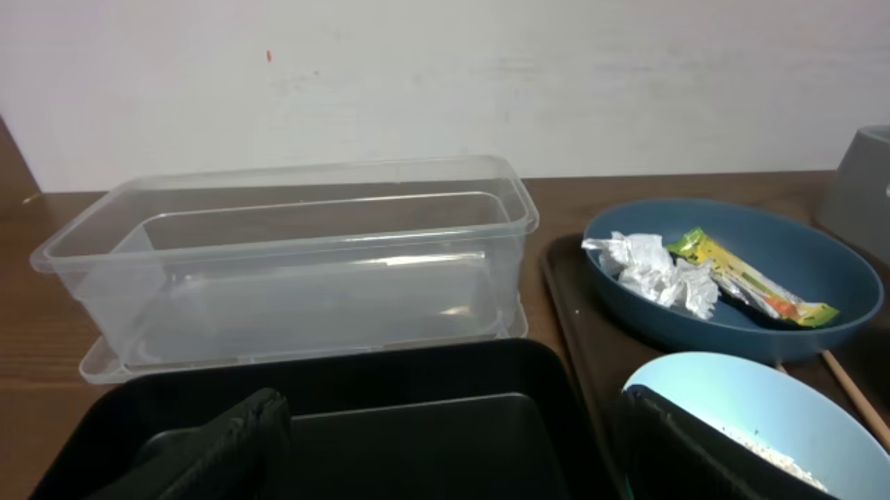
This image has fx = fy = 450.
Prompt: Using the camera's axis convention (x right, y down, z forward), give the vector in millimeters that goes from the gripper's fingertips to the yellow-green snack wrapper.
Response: [236, -10, 266]

